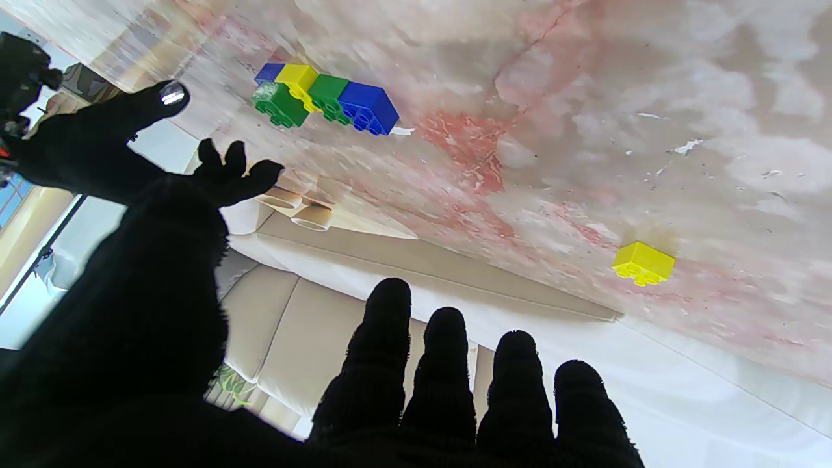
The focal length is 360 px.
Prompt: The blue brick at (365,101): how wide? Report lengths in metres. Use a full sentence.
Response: The real-world width of the blue brick at (365,101) is close to 0.045 m.

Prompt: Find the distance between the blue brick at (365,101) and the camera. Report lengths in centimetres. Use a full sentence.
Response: The blue brick at (365,101) lies at roughly 25.0 cm from the camera.

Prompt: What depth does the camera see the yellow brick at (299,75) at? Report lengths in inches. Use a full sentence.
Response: Seen from the camera, the yellow brick at (299,75) lies at a depth of 10.6 in.

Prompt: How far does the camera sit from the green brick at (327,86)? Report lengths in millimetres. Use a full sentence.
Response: Measured from the camera, the green brick at (327,86) is 265 mm away.

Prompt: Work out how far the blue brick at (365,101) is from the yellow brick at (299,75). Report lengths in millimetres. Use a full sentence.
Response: Measured in 3D, the distance from the blue brick at (365,101) to the yellow brick at (299,75) is 63 mm.

